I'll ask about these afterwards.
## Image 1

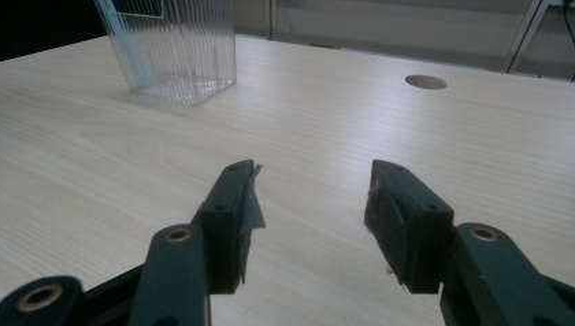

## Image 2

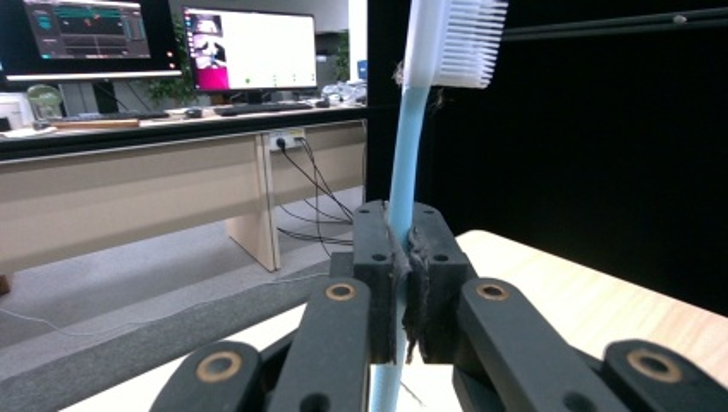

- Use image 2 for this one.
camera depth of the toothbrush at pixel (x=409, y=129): 8.8 cm
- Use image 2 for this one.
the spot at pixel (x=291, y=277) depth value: 173.9 cm
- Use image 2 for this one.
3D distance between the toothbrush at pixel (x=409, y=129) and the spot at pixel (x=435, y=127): 133.4 cm
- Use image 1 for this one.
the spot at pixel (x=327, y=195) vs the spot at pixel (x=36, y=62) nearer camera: the spot at pixel (x=327, y=195)
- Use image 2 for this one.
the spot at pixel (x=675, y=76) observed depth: 78.2 cm
